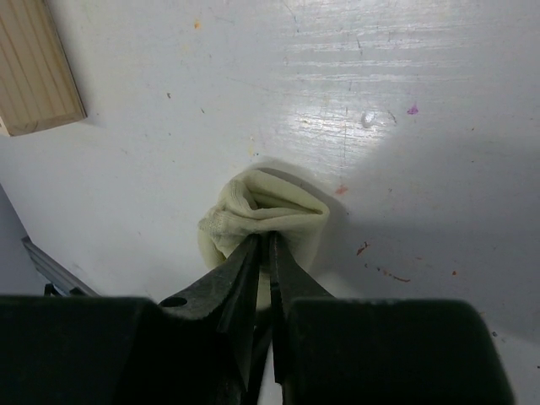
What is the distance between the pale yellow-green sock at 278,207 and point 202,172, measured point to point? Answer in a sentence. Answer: The estimated distance from point 202,172 to the pale yellow-green sock at 278,207 is 0.057 m.
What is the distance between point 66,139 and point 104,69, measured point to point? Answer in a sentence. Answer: The estimated distance from point 104,69 to point 66,139 is 0.118 m.
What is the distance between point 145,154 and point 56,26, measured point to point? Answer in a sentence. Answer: The estimated distance from point 56,26 to point 145,154 is 0.099 m.
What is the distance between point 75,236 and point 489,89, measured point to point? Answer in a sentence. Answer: The estimated distance from point 489,89 to point 75,236 is 0.445 m.
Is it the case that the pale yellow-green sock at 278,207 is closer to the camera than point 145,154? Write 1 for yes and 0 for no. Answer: 1
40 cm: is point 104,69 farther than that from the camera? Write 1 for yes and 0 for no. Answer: 0
